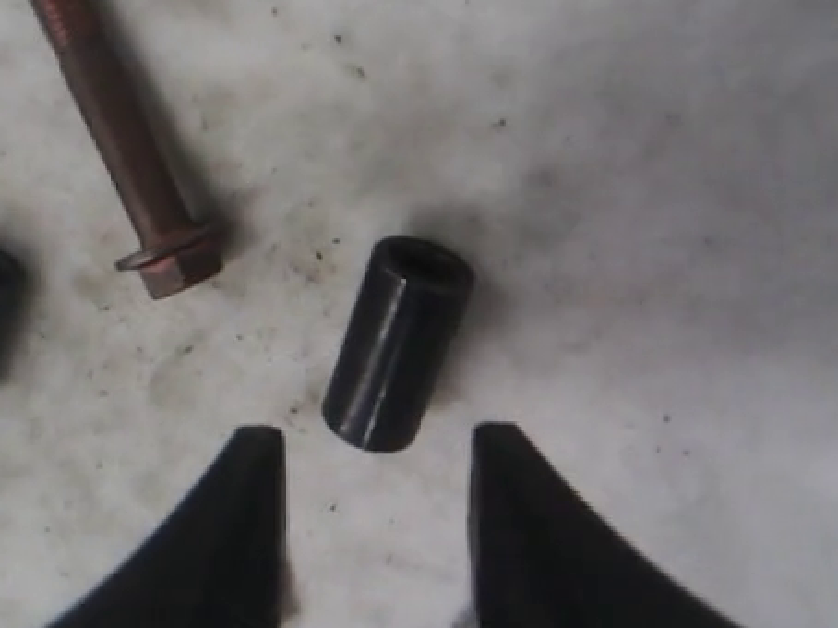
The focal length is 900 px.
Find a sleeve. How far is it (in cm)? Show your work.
Location: (399, 338)
Edge pixels: (363, 447), (431, 242)
Span in pixels = √((431 - 363)² + (447 - 242)²) = 216 px
Physical span ≈ 3.7 cm
Distance from the camera = focal length · physical span / span in pixels = 900 · 3.7 / 216 = 15.4 cm
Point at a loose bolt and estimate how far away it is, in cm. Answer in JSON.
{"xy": [102, 96], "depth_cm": 15.8}
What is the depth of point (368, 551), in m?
0.18
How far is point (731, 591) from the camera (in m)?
0.16
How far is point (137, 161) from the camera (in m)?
0.16
